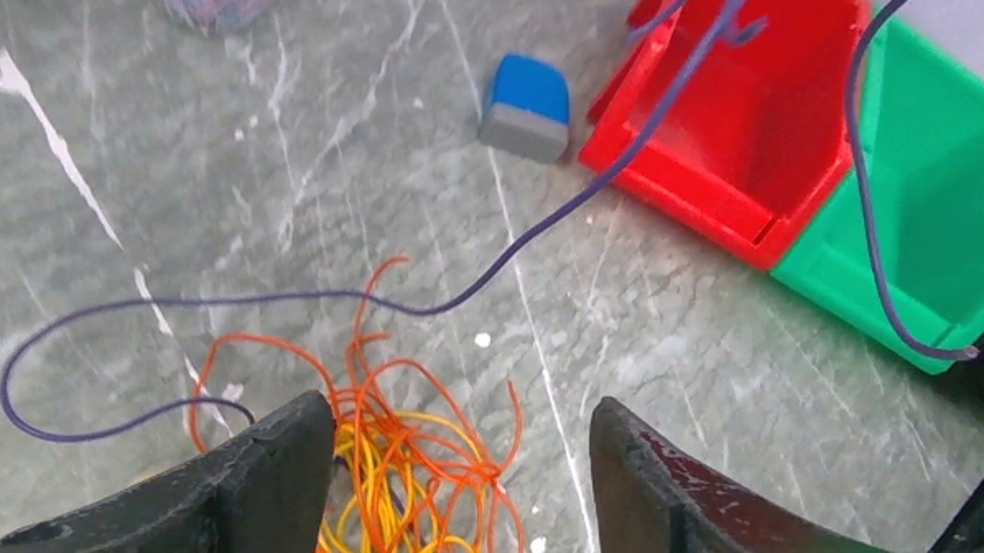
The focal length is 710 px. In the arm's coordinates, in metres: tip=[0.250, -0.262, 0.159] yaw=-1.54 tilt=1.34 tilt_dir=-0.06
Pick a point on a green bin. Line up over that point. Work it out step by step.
Green bin: at (938, 120)
Spot straight below the gripper: (331, 523)
Offset right in the picture ≈ 0.349 m
Offset up in the picture ≈ 0.269 m
Picture right, in the arm's axes = (cos(yaw), sin(yaw)) = (cos(-1.54), sin(-1.54)) = (0.031, -1.000)
Picture up, in the arm's axes = (-sin(yaw), cos(yaw)) = (1.000, 0.031)
Move = offset right × picture right + offset up × picture up = 0.349 × (0.031, -1.000) + 0.269 × (1.000, 0.031) = (0.280, -0.341) m
Target = tip + move = (0.250, -0.262) + (0.280, -0.341) = (0.530, -0.603) m
Distance to move = √(0.280² + (-0.341)²) = 0.441 m
Already lined up (within 0.02 m)? 0.441 ≥ 0.02, so no
